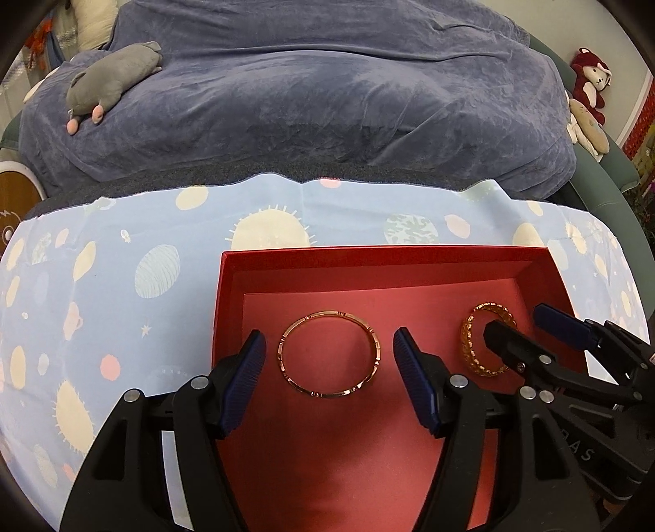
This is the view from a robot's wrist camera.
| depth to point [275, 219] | 19.3 centimetres |
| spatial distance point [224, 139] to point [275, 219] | 50.5 centimetres |
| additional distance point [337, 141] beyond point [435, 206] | 37.0 centimetres |
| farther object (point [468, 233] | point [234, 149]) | point [234, 149] |
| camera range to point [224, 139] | 54.5 centimetres |
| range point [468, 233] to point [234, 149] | 58.6 centimetres |
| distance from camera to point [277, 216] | 19.5 centimetres |
